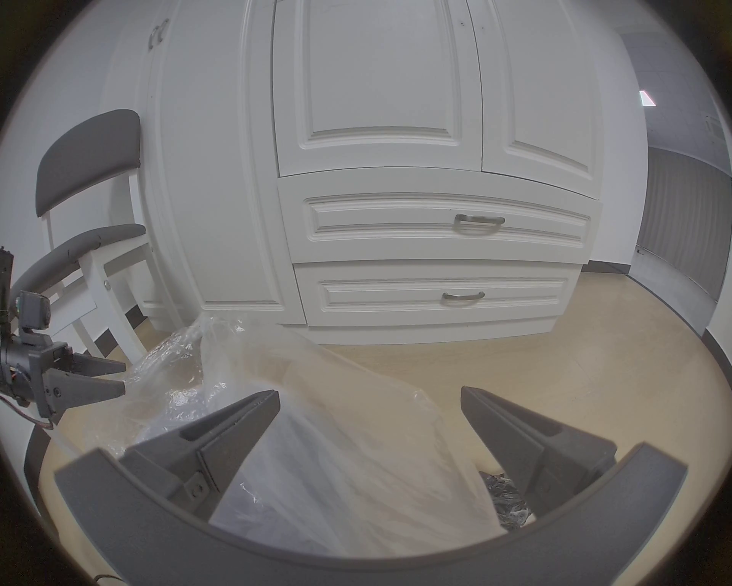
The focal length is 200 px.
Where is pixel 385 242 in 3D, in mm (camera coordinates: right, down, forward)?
(39, -102, 386)

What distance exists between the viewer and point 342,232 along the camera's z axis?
384 millimetres

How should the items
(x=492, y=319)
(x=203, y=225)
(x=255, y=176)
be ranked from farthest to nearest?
(x=492, y=319) → (x=203, y=225) → (x=255, y=176)

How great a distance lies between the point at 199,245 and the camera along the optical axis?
40.9cm

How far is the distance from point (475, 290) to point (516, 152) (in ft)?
1.049

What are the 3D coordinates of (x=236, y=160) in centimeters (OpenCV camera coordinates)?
(-26.7, -27.2, 31.4)

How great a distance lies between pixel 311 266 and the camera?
428 millimetres

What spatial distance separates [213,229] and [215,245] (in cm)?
4.2

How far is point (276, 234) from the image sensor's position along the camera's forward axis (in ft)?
1.295

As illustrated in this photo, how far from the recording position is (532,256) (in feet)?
1.235

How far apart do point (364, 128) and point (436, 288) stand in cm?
36.3

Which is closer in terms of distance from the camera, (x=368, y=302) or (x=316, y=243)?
(x=316, y=243)

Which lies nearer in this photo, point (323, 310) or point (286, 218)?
point (286, 218)

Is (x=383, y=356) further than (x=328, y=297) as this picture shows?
Yes

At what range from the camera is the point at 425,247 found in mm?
387

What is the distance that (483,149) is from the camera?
11.54 inches

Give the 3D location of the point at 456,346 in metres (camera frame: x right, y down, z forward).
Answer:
(0.260, 0.152, 0.526)

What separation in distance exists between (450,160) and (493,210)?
0.429ft

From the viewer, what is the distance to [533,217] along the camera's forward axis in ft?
1.094

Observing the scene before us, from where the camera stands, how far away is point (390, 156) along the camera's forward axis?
313 millimetres

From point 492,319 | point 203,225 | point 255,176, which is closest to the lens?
point 255,176

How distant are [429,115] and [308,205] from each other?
284 mm

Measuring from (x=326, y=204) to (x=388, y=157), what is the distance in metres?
0.145
